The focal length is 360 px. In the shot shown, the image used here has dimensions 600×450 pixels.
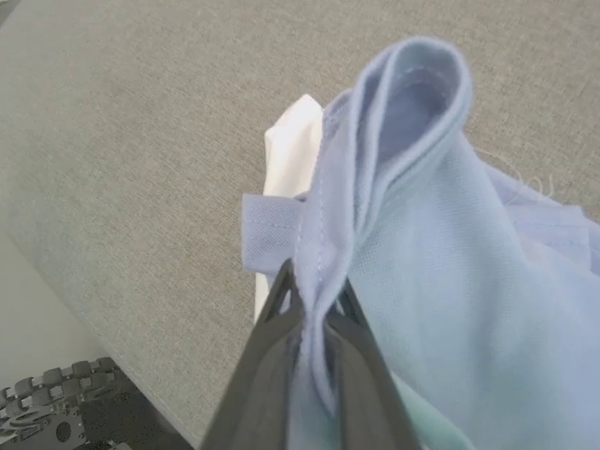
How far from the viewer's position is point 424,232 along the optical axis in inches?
5.18

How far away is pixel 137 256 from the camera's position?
23.5cm

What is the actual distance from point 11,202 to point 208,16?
0.726 ft

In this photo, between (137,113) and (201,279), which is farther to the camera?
(137,113)

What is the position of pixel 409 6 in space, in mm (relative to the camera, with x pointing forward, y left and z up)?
(215, -65, 130)

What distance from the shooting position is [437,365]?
136 mm

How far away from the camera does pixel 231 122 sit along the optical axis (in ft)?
0.749

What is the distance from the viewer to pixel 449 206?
5.15 inches

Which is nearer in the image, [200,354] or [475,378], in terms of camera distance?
[475,378]

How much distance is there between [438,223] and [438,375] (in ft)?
0.191

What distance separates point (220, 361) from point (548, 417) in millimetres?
155

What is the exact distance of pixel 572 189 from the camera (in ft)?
0.540

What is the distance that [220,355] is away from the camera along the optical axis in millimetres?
202

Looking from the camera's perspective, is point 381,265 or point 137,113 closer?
point 381,265

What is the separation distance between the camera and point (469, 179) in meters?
0.130

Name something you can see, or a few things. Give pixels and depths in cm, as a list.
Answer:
- white cloth [292, 145]: 19.1 cm
- garment [486, 279]: 13.1 cm

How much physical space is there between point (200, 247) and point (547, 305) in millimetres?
175

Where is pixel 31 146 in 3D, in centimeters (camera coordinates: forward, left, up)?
(29.4, 22.2, 6.5)
